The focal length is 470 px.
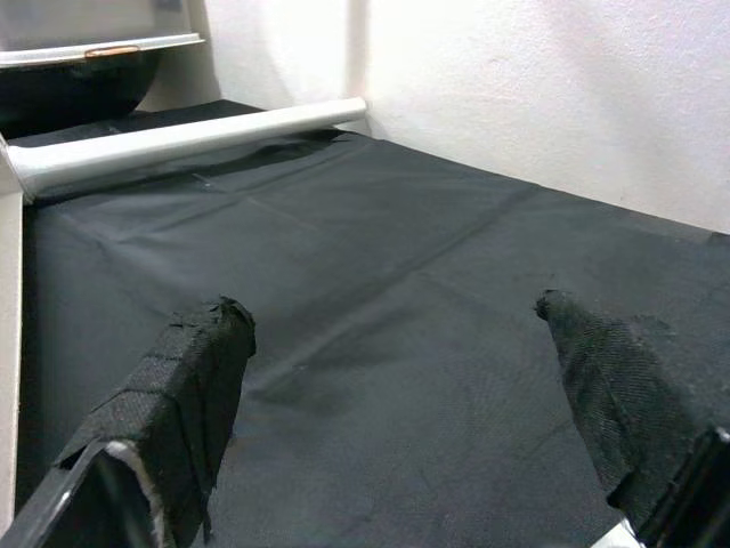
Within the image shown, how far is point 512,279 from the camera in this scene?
1.113ft

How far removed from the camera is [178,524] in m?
0.07

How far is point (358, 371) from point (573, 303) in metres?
0.18

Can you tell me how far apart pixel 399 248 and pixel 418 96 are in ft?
1.13

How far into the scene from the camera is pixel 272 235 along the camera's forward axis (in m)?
0.43

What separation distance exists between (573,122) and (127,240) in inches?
18.75

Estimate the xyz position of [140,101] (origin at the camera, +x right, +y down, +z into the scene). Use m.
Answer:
(-0.405, -0.312, 0.829)

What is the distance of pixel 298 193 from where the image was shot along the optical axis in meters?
0.53

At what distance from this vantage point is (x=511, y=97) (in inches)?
21.41

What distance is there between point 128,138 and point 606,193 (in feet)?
1.90

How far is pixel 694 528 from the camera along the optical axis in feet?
0.21

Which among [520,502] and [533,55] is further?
[533,55]

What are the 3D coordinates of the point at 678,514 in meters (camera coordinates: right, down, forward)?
(0.044, 0.034, 0.064)

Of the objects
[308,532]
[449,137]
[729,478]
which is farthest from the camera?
[449,137]

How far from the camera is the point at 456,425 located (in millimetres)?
225

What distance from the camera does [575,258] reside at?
0.36m

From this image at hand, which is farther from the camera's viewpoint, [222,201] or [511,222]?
[222,201]

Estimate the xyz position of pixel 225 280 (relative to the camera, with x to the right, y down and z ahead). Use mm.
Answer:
(-108, 5, 356)

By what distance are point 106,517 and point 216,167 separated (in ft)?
2.02

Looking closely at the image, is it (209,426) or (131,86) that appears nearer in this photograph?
(209,426)

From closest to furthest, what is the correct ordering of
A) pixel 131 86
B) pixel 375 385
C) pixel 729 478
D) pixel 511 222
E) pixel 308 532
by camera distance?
pixel 729 478, pixel 308 532, pixel 375 385, pixel 511 222, pixel 131 86

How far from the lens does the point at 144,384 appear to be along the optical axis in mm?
68

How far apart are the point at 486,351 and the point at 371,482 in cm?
10.7
